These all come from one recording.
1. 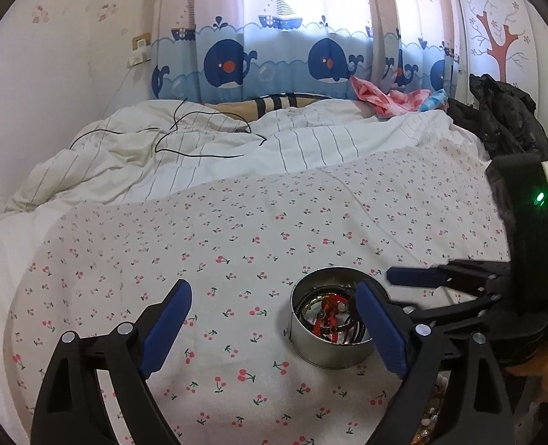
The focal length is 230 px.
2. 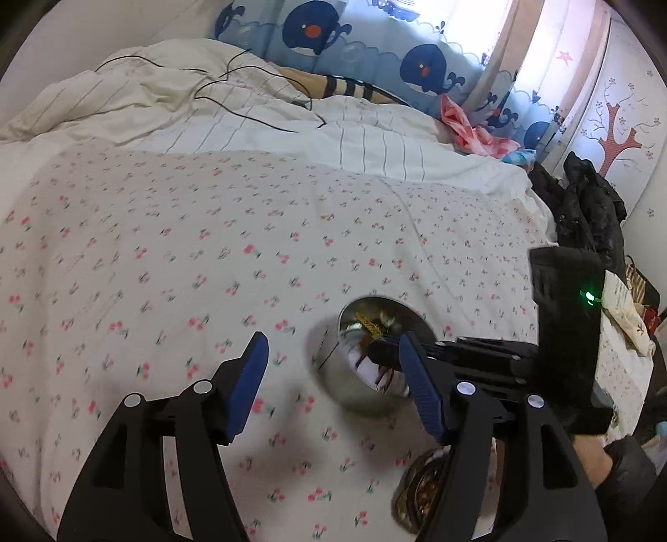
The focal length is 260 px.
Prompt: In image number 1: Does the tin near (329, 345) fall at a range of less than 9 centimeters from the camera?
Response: No.

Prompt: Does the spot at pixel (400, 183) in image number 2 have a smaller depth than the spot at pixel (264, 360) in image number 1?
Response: No.

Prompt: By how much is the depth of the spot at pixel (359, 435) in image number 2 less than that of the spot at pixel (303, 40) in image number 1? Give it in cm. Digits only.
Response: 57.7

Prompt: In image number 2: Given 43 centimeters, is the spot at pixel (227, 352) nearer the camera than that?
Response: Yes.

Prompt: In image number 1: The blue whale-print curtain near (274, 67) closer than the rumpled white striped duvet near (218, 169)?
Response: No.

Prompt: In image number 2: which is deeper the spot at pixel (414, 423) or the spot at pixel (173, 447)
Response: spot at pixel (414, 423)

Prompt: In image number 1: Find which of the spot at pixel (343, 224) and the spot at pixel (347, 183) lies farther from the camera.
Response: spot at pixel (347, 183)

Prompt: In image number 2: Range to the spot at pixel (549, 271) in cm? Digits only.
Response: 10.4

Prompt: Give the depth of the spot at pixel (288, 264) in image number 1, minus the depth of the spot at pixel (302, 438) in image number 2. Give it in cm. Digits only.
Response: 13.8

